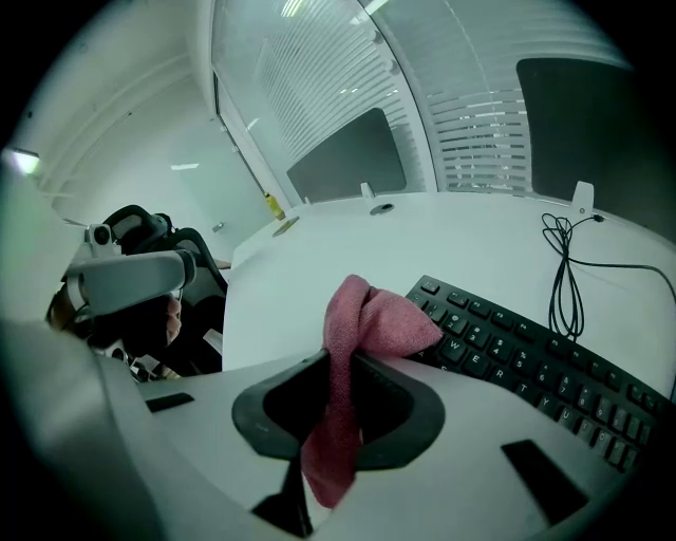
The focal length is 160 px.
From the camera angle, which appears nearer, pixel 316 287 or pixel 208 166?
pixel 316 287

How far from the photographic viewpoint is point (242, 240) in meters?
2.061

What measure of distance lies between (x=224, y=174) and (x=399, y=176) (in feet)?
7.725

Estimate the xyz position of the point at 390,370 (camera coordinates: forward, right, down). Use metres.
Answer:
(0.067, 0.022, 0.046)

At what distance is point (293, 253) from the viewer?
43.6 centimetres

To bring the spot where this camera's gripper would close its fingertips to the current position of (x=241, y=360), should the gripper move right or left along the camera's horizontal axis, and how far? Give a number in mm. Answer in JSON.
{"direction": "left", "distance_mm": 149}

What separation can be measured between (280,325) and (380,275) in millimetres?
169

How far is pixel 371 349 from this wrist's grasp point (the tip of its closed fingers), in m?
0.027

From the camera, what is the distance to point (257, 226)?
209.4 cm

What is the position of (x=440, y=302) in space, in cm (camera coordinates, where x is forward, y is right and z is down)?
(12.7, 8.6, 2.6)

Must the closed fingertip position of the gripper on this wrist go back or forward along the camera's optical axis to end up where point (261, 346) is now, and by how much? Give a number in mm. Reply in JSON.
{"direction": "forward", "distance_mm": 105}

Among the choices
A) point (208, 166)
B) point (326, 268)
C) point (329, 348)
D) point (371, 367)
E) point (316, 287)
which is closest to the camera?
point (371, 367)

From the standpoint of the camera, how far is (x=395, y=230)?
29.6 cm

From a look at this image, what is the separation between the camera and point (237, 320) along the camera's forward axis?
29.6 cm

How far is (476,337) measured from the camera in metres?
0.091

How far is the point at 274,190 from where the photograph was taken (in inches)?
55.23

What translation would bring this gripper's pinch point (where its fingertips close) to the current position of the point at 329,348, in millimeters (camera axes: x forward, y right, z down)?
(-5, -2, -2)

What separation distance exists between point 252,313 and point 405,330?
0.296 metres

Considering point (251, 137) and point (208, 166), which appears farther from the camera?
point (208, 166)

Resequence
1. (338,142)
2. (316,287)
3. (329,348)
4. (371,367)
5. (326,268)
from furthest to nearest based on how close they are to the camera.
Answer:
(338,142), (326,268), (316,287), (329,348), (371,367)

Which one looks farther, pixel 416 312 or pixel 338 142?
pixel 338 142

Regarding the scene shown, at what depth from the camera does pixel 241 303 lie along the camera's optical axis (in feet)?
1.137

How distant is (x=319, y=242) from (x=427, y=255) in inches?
10.89

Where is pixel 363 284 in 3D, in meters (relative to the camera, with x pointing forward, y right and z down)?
(0.128, 0.017, 0.010)

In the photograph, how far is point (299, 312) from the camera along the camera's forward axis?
0.234m

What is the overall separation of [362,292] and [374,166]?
0.462 meters

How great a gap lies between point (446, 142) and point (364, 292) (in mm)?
407
